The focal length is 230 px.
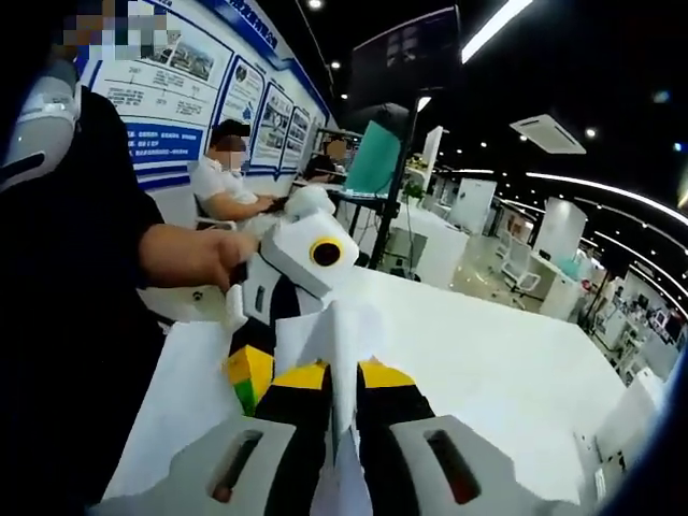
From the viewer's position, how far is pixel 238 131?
1.056 metres

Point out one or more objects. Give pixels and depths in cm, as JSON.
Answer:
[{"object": "seated person", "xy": [230, 177], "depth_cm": 112.8}, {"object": "monitor", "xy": [377, 151], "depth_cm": 69.4}]

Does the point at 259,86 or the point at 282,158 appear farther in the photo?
the point at 282,158

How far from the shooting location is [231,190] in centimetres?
115.1

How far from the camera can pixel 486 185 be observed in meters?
1.995

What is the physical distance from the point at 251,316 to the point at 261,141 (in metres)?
2.824

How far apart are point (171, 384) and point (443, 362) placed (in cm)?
34.9

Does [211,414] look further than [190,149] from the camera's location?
No

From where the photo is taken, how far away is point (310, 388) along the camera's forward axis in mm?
80

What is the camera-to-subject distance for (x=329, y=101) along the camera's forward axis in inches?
165.78

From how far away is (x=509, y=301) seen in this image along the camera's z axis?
8.934ft

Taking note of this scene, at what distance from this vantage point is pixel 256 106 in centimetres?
190.6

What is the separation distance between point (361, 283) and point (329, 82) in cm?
468.3

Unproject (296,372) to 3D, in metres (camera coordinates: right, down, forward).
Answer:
(-0.021, 0.050, 0.091)

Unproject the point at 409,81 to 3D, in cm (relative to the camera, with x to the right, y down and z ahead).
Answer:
(20.8, -56.5, 51.8)

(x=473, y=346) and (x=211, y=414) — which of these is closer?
(x=211, y=414)

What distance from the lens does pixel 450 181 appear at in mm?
4939

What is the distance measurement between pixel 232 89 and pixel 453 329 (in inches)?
90.16
